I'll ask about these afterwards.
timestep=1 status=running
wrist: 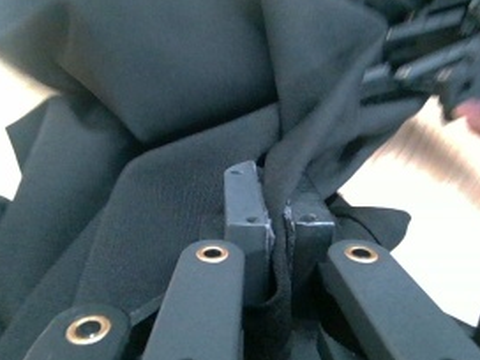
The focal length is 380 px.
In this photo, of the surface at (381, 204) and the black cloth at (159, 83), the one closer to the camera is the black cloth at (159, 83).
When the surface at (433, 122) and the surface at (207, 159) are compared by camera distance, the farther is the surface at (433, 122).
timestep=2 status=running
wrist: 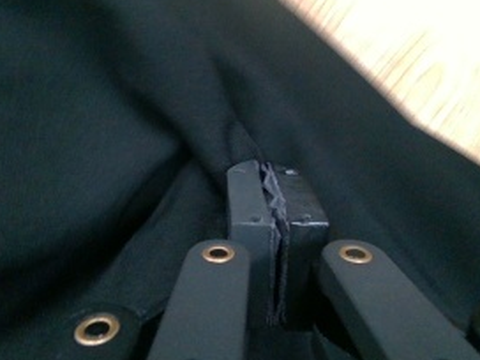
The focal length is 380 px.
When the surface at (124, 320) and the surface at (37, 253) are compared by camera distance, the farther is the surface at (37, 253).
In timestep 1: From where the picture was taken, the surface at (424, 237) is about 25.7 cm away.
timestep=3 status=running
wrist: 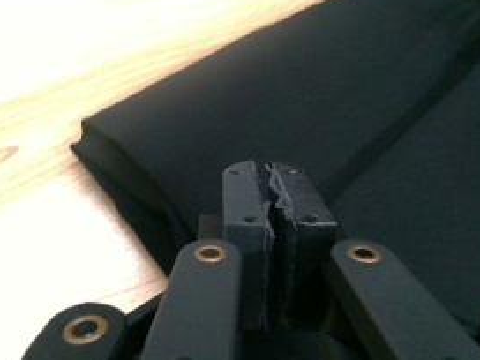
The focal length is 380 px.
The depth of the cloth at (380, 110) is 20.4 cm.
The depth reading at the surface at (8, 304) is 12.0 cm.
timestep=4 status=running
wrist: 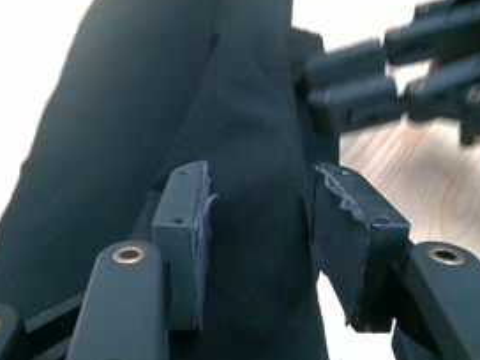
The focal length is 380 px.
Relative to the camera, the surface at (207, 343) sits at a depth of 9.6 cm.
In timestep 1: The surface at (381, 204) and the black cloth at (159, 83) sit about 16.5 cm from each other.
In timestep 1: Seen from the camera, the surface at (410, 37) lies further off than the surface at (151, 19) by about 7.3 cm.
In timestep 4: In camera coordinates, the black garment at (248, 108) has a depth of 16.4 cm.
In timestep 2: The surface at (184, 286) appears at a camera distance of 6.7 cm.
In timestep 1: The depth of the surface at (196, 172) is 14.5 cm.
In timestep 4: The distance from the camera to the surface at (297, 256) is 12.3 cm.
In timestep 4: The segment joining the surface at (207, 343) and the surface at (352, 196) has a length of 5.1 cm.
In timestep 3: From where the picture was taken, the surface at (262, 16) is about 22.6 cm away.
